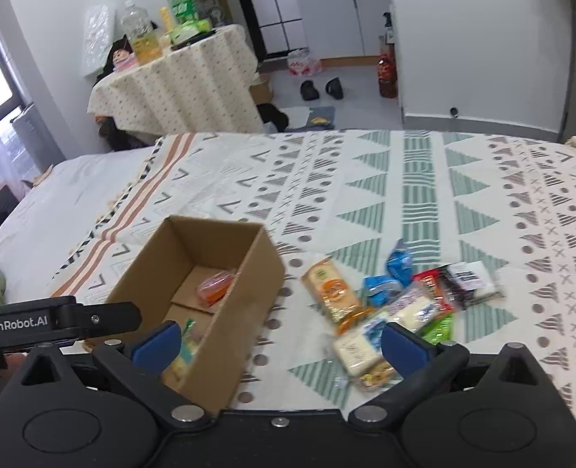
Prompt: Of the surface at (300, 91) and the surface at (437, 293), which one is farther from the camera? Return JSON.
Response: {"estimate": "surface at (300, 91)"}

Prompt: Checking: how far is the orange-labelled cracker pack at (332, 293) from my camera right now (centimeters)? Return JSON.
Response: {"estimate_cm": 34.5}

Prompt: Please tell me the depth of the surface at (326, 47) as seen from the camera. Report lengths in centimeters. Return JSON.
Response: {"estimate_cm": 239.0}

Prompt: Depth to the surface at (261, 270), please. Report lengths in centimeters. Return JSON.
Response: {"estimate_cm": 32.4}

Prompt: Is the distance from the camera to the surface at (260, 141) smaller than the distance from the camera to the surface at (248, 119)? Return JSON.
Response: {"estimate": true}

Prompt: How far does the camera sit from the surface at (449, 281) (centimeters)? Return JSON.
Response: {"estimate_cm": 32.0}

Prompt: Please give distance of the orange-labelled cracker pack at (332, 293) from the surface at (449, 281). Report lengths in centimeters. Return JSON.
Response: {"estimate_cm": 13.7}

